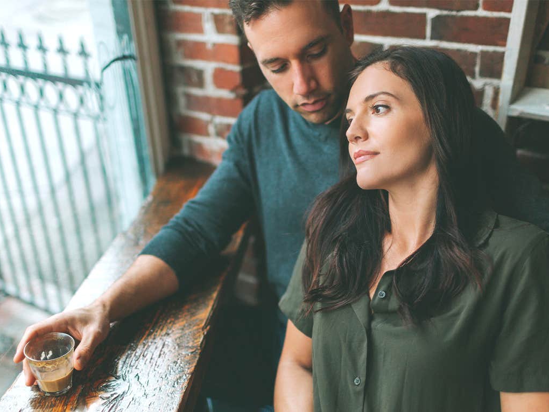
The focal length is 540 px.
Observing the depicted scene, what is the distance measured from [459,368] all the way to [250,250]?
1.12m

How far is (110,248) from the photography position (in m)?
1.58

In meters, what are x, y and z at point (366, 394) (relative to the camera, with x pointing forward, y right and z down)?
(1.11, 0.19, 0.39)

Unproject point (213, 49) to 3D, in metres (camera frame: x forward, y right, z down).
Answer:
(1.75, -0.20, -0.51)

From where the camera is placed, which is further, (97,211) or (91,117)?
(97,211)

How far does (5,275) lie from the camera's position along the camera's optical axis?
1387mm

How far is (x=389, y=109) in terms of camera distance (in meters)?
1.05

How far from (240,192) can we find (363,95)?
1.99ft

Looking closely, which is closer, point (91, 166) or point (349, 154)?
point (349, 154)

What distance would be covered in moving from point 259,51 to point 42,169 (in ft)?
3.15

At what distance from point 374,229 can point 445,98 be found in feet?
1.08

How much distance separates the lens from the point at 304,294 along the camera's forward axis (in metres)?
1.23

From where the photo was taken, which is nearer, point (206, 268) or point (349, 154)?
point (349, 154)

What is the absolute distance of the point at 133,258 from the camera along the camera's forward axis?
1.51 m

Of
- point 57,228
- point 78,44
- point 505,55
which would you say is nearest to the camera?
point 505,55

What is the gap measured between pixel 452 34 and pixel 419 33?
89mm

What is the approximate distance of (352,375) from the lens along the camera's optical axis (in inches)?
44.1

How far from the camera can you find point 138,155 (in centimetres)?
190

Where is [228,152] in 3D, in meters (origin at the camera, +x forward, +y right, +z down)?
(1.63, -0.14, -0.16)

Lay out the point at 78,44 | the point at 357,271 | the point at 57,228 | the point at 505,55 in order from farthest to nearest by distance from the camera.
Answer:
the point at 57,228, the point at 78,44, the point at 505,55, the point at 357,271

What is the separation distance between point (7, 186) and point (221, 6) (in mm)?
839

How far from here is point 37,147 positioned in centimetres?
181

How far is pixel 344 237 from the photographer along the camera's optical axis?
121cm
